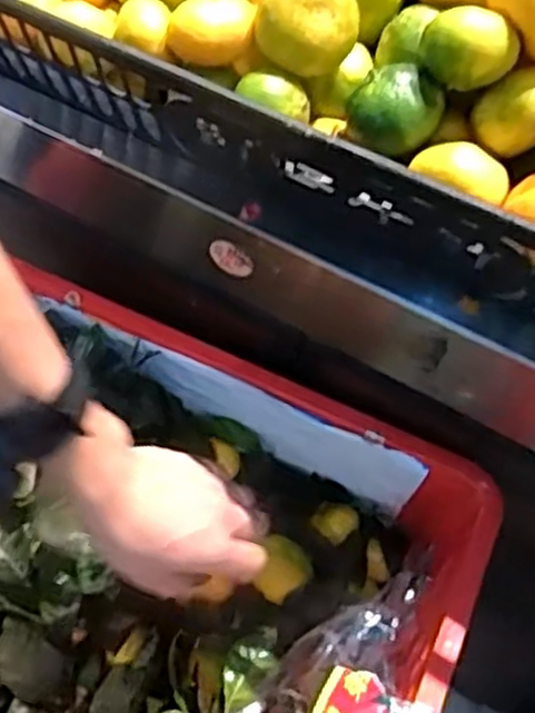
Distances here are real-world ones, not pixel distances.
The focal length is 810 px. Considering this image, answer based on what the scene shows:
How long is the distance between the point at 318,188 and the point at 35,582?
1.200 feet

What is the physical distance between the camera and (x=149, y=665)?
636mm

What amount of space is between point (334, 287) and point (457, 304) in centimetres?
7.9

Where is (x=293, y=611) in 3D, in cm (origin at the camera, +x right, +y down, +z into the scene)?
(1.7, 20.8, 68.0)

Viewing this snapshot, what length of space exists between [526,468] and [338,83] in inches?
12.19

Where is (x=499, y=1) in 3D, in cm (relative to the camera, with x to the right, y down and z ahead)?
(12.3, -19.2, 45.5)

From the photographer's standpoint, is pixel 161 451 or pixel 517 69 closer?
pixel 517 69

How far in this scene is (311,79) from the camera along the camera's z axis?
1.634 feet

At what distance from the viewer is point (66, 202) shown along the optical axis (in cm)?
64.1

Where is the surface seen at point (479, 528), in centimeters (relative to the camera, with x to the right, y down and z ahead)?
(15.0, 12.4, 62.0)

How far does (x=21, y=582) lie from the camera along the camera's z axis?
0.614m

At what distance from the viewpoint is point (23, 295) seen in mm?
447

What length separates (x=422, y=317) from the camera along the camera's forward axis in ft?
1.722

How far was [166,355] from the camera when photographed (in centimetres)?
68.3

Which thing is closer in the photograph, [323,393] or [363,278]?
[363,278]

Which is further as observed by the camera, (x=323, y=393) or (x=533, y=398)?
(x=323, y=393)

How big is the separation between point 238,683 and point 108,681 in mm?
101

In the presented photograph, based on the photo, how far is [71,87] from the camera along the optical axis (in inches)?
21.88

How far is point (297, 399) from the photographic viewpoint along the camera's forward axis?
2.167 ft

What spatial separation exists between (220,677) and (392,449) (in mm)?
219

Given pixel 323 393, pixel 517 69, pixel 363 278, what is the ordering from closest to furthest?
pixel 517 69, pixel 363 278, pixel 323 393

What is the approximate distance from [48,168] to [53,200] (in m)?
0.030

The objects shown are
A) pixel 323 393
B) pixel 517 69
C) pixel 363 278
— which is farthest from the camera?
pixel 323 393
